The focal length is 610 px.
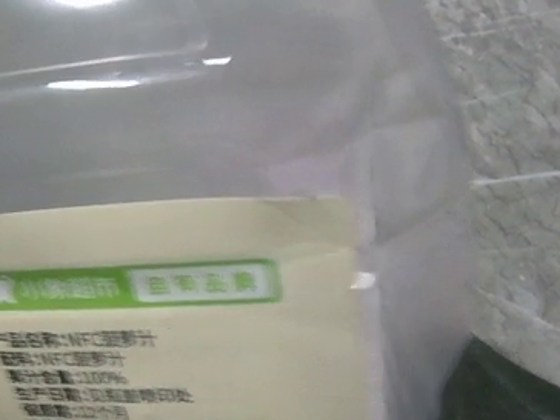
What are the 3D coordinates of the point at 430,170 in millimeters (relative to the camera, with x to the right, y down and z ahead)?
(74, -19, 299)

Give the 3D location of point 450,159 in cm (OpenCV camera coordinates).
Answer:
(8.4, -2.5, 29.9)

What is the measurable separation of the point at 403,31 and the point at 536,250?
127 mm

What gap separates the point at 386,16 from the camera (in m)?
0.314

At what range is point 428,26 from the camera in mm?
311

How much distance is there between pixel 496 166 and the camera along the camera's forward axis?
295mm

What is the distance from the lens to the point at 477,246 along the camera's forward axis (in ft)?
0.957

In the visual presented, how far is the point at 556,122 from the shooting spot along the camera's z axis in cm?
29.2

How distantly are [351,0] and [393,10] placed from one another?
2.2 cm

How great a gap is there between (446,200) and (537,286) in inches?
2.32

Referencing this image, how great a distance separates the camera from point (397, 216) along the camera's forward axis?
0.294m

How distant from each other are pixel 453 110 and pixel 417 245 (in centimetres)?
7.0

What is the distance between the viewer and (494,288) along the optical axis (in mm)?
288

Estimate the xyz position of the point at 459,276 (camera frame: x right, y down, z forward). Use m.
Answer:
(0.087, 0.032, 0.291)

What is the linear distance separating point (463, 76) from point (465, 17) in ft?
0.098

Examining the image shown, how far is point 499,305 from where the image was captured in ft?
0.939

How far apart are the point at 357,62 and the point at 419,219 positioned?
84 mm

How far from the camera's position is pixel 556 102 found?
294 mm
